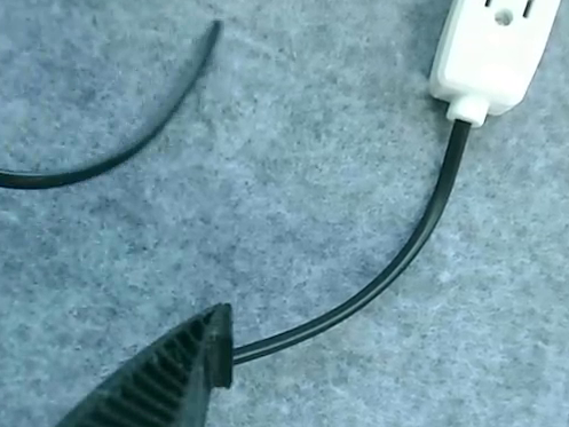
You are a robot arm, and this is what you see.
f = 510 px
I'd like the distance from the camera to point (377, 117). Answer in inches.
6.7 inches.
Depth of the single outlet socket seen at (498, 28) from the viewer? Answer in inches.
6.2 inches.
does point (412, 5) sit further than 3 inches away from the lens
Yes.
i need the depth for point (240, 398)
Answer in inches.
5.9 inches.
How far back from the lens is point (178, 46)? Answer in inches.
6.6 inches.
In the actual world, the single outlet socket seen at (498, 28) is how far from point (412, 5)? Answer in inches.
1.4 inches.
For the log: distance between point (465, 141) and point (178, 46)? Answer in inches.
3.8 inches.
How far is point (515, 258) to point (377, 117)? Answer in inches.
2.5 inches.
